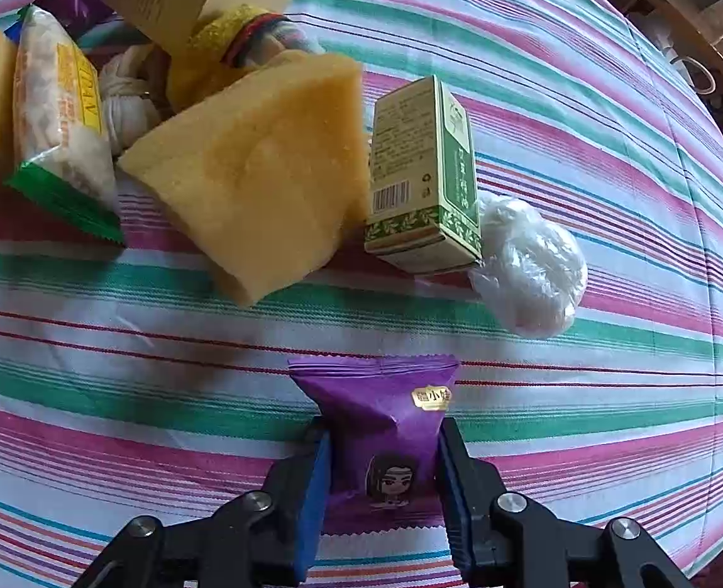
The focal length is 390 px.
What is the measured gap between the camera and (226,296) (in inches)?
5.59

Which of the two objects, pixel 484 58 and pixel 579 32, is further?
pixel 579 32

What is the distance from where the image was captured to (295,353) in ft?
0.470

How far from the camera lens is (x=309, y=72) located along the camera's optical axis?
0.280 feet

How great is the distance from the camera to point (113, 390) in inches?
4.84

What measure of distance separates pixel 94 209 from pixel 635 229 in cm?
30.1

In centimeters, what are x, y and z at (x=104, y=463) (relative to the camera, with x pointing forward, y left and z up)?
(11.5, 10.1, -6.3)

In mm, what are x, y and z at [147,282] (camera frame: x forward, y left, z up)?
(136, 84, 6)

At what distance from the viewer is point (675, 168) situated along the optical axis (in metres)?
0.251

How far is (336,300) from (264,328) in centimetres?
3.0

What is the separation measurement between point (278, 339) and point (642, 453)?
0.217 metres

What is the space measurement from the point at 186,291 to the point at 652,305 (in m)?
0.265

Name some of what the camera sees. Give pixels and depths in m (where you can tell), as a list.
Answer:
- cracker packet [60,112]
- green box [425,182]: 0.120 m
- purple snack packet [381,426]: 0.094 m

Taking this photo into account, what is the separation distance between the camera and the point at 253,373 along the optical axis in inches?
5.43

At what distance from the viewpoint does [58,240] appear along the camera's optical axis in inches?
5.07

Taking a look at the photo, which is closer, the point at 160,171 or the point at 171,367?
the point at 160,171

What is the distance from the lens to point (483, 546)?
0.060m
